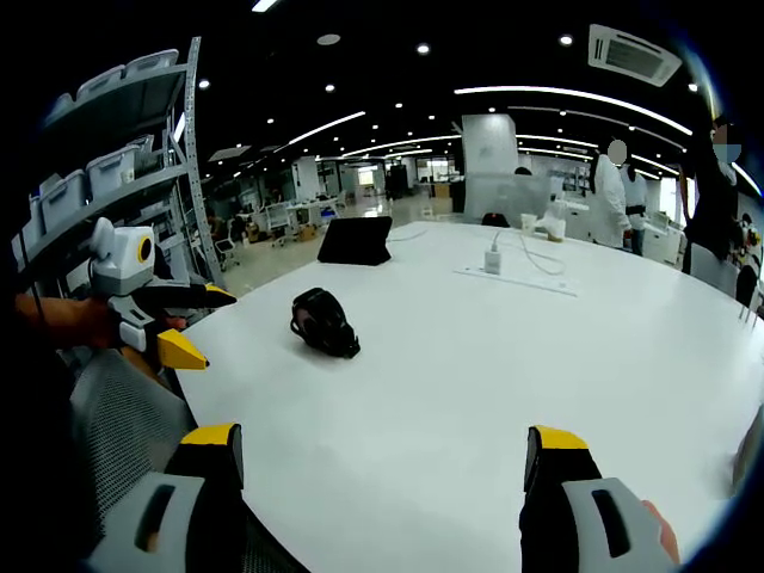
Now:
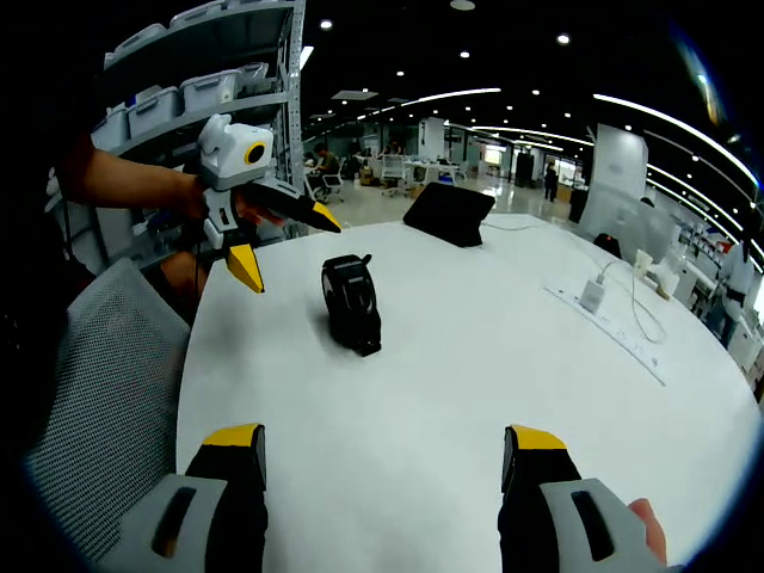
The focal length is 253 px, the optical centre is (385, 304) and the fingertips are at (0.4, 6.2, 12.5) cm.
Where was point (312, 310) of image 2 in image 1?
[289, 345]
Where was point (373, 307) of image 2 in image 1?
[344, 321]
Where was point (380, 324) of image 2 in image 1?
[352, 331]
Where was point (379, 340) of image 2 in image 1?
[357, 343]
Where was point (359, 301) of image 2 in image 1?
[337, 316]
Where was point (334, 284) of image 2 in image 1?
[312, 311]
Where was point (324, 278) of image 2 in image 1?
[298, 313]
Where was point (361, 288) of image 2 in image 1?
[334, 306]
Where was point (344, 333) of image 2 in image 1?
[333, 345]
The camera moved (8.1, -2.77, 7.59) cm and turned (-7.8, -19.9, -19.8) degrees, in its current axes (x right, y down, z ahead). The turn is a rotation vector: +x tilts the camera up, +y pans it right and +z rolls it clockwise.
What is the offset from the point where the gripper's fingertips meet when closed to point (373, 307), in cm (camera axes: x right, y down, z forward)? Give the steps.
In image 1: (344, 321)
Lens distortion: small
With the camera's turn undone = (344, 321) rotated by (7.8, 19.9, 19.8) degrees = (434, 287)
Shift in x = 434 - 373 = 61 px
Pixels from centre = 434 - 385 = 49 px
Depth = (focal length * move right - pixels from centre * move ahead) / shift = (253 * 8.1 - 49 * 7.59) / 61 = (2049.3 - 371.91) / 61 = 1677.39 / 61 = 27.5 cm
Right of the camera = (x - centre x) * depth / focal length = (373 - 385) * 27.5 / 253 = -1.3 cm
Down from the camera = (y - centre y) * depth / focal length = (307 - 304) * 27.5 / 253 = 0.3 cm
From the fingertips = (right, down, depth) - fingertips = (-1.3, 0.3, 27.5) - (0.4, 6.2, 12.5) = (-1.7, -5.9, 15.0) cm
Between the fingers? no
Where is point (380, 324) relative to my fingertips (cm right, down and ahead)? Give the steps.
In image 1: (352, 331)
Lens distortion: small
With the camera's turn undone = (352, 331) rotated by (7.8, 19.9, 19.8) degrees = (438, 299)
Shift in x = 438 - 380 = 58 px
Pixels from centre = 438 - 385 = 53 px
Depth = (focal length * move right - pixels from centre * move ahead) / shift = (253 * 8.1 - 53 * 7.59) / 58 = (2049.3 - 402.27) / 58 = 1647.03 / 58 = 28.4 cm
Right of the camera = (x - centre x) * depth / focal length = (380 - 385) * 28.4 / 253 = -0.6 cm
Down from the camera = (y - centre y) * depth / focal length = (324 - 304) * 28.4 / 253 = 2.2 cm
From the fingertips = (right, down, depth) - fingertips = (-0.6, 2.2, 28.4) - (0.4, 6.2, 12.5) = (-1.0, -4.0, 15.9) cm
Between the fingers? no
